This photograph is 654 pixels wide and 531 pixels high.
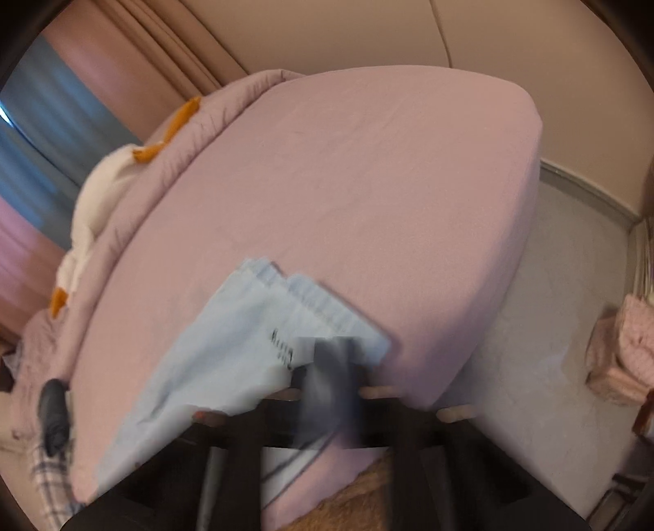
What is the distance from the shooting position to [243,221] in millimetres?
249

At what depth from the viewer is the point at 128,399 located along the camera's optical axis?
0.23m

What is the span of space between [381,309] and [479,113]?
22.3 cm

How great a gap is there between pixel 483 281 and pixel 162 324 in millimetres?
315

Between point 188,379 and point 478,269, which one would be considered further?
point 188,379

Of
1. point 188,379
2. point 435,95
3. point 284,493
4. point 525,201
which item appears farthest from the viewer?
point 435,95

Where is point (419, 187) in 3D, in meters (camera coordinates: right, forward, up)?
(0.070, 0.171, 0.069)

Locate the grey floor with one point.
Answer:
(552, 326)

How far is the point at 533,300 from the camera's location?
17.58 inches

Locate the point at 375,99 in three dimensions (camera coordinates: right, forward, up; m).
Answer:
(0.061, 0.253, 0.225)

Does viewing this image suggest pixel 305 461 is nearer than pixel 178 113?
Yes

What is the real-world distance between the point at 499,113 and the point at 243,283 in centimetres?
29.7

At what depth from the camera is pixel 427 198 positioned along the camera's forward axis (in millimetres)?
164

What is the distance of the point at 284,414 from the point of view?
8.2 centimetres

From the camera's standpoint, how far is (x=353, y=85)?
0.30 meters

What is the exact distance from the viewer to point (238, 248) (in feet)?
0.76

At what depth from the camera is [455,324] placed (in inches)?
4.89

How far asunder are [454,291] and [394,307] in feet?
0.12
